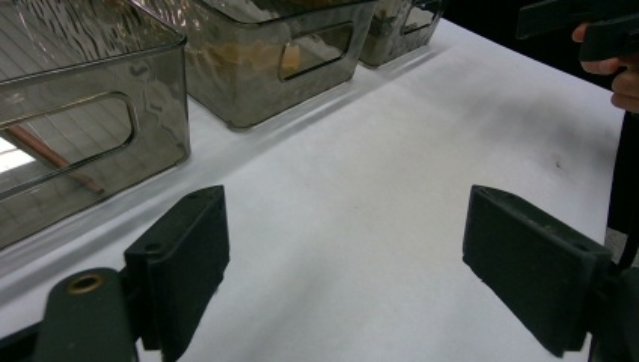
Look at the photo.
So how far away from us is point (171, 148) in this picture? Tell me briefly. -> Point (171, 148) appears at a camera distance of 18.6 centimetres.
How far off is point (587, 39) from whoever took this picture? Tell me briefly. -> Seen from the camera, point (587, 39) lies at a depth of 21.3 centimetres.
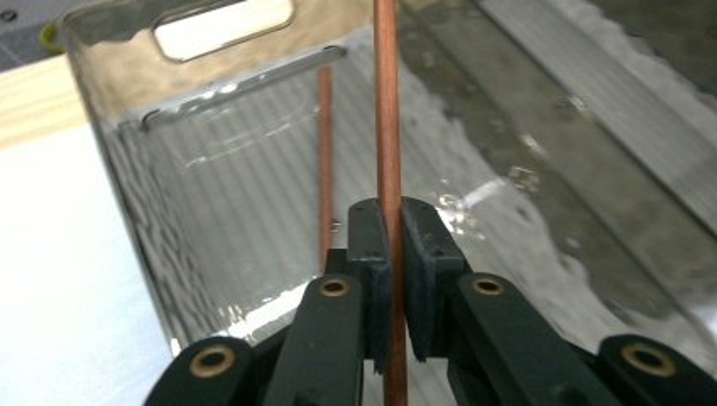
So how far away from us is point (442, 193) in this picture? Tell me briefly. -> Point (442, 193) appears at a camera distance of 22.3 centimetres.
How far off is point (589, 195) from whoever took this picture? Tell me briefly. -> Seen from the camera, point (589, 195) lies at a depth of 17.9 centimetres.
